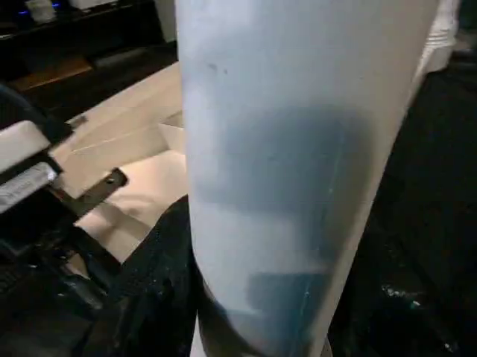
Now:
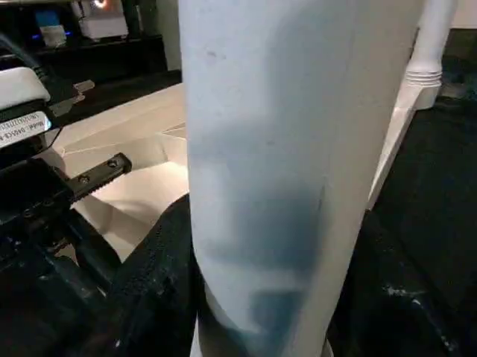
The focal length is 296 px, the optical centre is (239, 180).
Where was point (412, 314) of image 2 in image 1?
on the gripper
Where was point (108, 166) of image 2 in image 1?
[106, 183]
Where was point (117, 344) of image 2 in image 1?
on the gripper
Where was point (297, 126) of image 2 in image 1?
[242, 233]
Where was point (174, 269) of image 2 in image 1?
on the gripper
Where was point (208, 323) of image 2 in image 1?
on the gripper
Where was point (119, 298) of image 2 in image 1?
on the gripper
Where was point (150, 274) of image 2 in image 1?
on the gripper
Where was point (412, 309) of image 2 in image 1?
on the gripper
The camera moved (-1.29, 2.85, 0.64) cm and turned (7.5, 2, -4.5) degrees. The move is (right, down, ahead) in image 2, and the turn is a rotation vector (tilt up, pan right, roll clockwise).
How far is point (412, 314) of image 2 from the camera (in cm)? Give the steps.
Same point in image 1: it moves with the camera, so can't triangulate
Depth by eye: about 6.0 cm
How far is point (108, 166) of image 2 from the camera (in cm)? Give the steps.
Same point in image 1: (106, 183)
Lens distortion: small
Corrected for the turn = (106, 183) rotated by (-7.5, -2, 4.5) degrees = (91, 211)
Parallax in y = 211 - 166 = 45 px
Pixels from centre = 211 - 180 = 31 px
Depth = (focal length * move down - pixels from centre * move ahead) / parallax = (296 * 2.85 - 31 * 0.64) / 45 = (843.6 - 19.84) / 45 = 823.76 / 45 = 18.3 cm
